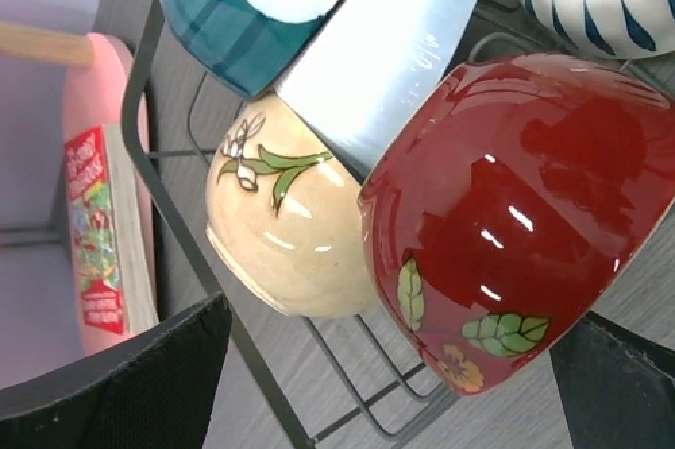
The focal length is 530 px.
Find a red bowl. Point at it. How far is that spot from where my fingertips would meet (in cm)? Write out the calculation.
Where the fingertips would meet: at (395, 305), depth ≈ 14.9 cm
Red bowl: at (539, 166), depth ≈ 12.6 cm
Forward = object depth − fingertip depth = 12.6 − 14.9 = -2.3 cm
Right of the fingertips ≈ 3.5 cm
Down from the fingertips ≈ -3.6 cm
Total distance = √(forward² + right² + down²) = √((-2.3)² + 3.5² + (-3.6)²) = 5.5 cm
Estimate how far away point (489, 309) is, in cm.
13.0
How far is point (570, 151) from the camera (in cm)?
12.5
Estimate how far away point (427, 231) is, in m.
0.14
